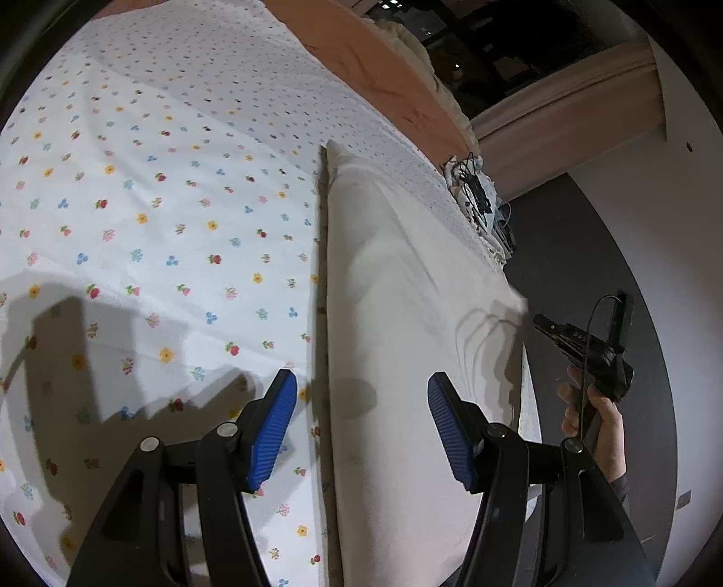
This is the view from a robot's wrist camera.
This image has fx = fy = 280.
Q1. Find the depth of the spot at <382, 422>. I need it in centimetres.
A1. 15.6 centimetres

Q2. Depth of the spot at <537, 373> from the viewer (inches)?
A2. 52.3 inches

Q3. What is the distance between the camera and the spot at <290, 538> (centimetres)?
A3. 12.2 centimetres

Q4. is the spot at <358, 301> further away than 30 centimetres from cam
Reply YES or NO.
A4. NO

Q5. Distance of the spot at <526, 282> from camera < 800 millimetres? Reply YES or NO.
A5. NO

